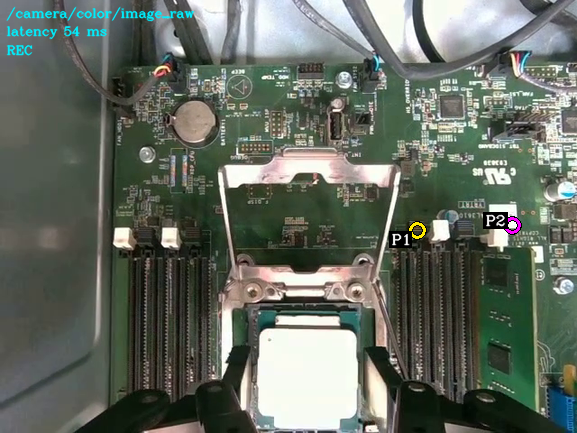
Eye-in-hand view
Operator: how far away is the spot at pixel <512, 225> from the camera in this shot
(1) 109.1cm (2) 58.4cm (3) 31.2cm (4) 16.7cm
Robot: 4
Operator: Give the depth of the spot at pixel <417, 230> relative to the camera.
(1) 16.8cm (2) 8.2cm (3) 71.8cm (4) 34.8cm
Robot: 1
